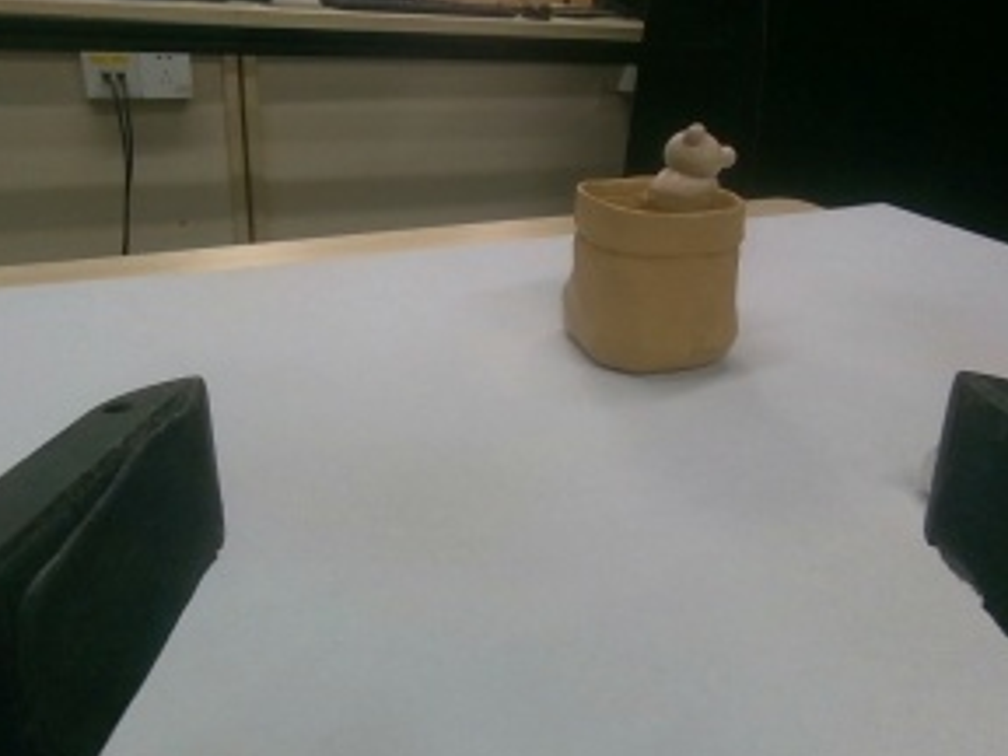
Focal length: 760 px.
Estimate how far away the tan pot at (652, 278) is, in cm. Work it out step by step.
Physical span ≈ 7.4 cm
Edge pixels: (646, 373), (657, 212)
Span in the image = sqrt((657 - 646)^2 + (373 - 212)^2) = 161 px
Distance = focal length * physical span / span in the image = 760 * 7.4 / 161 = 34.9 cm
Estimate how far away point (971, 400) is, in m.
0.082
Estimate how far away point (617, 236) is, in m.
0.326
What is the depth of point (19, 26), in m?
1.172
